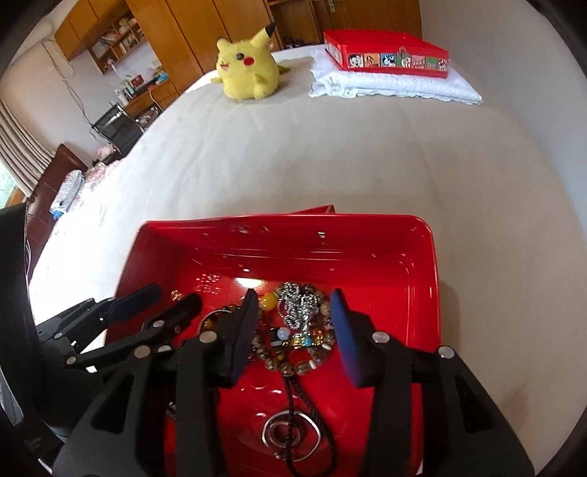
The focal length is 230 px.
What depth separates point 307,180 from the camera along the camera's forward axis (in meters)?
0.249

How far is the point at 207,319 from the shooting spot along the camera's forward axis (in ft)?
0.610

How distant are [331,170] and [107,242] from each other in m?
0.397

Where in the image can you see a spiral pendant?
[292, 435]

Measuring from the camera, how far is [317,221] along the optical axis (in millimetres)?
146

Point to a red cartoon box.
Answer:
(389, 53)

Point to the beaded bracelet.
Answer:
[294,352]

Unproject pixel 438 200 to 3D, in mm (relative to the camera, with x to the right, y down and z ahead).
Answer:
(149, -41, 195)

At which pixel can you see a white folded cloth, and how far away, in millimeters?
(396, 84), 295 millimeters

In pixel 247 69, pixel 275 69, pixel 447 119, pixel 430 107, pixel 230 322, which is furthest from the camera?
pixel 275 69

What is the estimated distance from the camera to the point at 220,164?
0.306m

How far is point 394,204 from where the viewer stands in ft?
0.675

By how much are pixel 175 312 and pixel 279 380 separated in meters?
0.097

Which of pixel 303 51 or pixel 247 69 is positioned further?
pixel 303 51

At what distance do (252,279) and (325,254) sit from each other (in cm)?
7.2

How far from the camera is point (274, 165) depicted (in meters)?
0.274

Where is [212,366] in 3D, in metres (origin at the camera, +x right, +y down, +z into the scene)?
(-0.028, 0.043, 0.064)

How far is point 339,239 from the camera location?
16.1 centimetres

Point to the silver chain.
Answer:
[299, 306]

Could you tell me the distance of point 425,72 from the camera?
303mm

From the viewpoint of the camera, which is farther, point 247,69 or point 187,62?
point 187,62

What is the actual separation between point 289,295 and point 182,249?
0.134 metres
